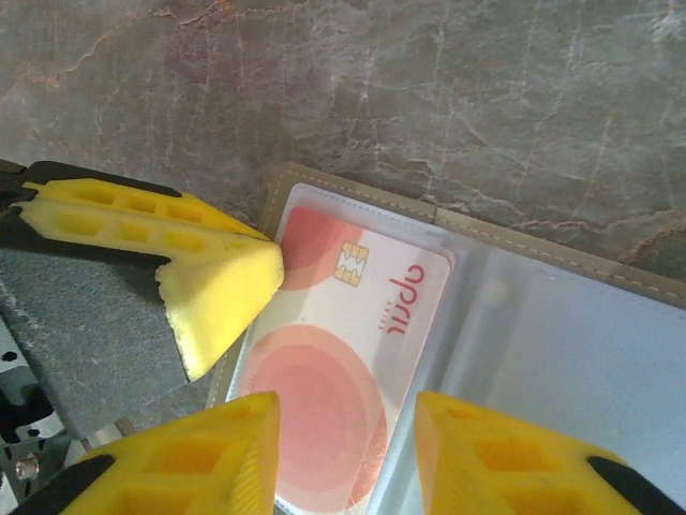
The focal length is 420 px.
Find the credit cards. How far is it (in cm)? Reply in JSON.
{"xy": [354, 322], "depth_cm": 11.9}
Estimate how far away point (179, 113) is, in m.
0.180
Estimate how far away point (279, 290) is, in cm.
13.6
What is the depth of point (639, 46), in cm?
8.9
